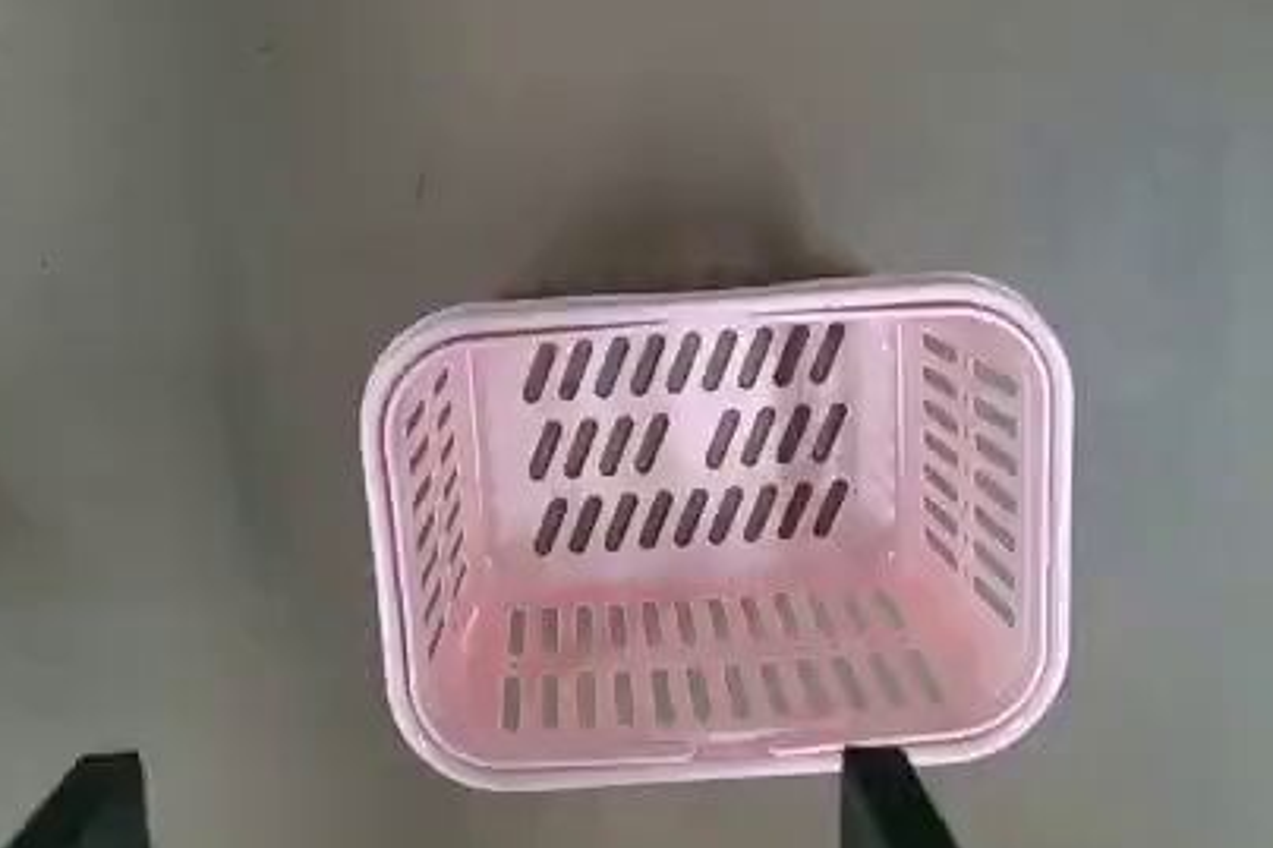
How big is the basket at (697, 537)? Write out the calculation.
Physical span ≈ 26.9 cm
Opposite edges: (376, 555), (1065, 512)
Span in the image = √((1065 − 376)² + (555 − 512)²) = 690 px
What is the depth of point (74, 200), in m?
0.600
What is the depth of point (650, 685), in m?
0.543
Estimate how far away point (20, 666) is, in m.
0.650
